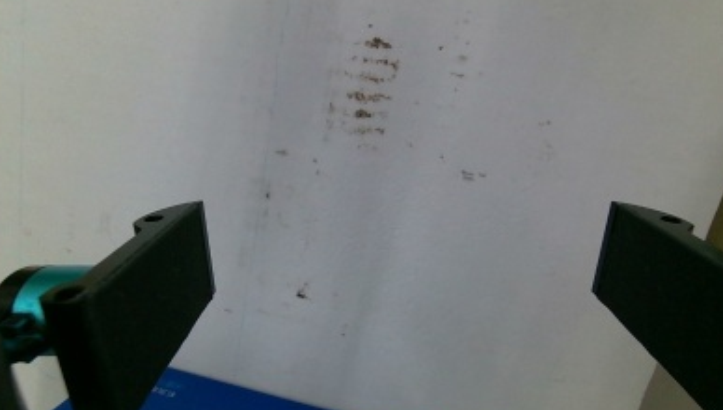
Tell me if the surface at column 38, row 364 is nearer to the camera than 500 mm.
Yes
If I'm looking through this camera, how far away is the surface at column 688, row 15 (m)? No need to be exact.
0.24 m
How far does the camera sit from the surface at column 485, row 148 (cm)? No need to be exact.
27 cm
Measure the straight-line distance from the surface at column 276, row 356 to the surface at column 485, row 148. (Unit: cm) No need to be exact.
21 cm
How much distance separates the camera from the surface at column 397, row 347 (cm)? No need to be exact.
30 cm
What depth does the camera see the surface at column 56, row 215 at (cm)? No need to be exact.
30 cm
